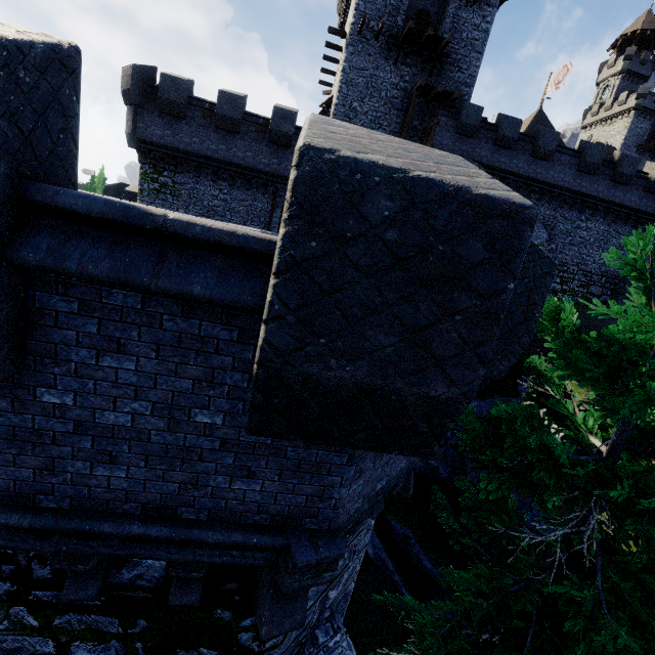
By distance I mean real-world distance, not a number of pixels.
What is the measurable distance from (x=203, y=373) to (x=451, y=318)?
1843mm

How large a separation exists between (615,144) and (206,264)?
253 feet

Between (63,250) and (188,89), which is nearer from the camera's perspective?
(63,250)

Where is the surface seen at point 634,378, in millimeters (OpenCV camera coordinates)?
(3905, 645, 4172)

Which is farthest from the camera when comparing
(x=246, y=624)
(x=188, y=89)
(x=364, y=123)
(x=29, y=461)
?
(x=364, y=123)

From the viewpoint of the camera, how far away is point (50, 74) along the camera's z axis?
2100 mm

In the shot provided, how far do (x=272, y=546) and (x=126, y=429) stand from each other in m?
1.61

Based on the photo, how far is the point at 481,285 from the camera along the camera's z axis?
1840 millimetres

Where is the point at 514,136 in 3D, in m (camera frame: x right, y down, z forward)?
(12.89, -13.17, 22.59)

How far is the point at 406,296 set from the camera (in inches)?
71.3

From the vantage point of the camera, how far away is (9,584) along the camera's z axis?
3375mm

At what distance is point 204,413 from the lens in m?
2.63

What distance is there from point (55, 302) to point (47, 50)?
1.58m

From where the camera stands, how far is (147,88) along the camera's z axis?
702 inches

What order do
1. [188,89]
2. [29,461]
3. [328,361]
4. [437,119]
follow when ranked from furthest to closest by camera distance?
[437,119]
[188,89]
[29,461]
[328,361]

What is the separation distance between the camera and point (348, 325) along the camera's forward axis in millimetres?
1821

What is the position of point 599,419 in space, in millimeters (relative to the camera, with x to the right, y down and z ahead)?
(4735, 1596, 5707)

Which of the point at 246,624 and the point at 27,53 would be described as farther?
the point at 246,624

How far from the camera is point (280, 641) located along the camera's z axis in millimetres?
4324

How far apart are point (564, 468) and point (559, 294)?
2816 centimetres

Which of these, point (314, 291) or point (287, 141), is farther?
point (287, 141)

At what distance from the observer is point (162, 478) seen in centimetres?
274

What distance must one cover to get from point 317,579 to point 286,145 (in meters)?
20.7
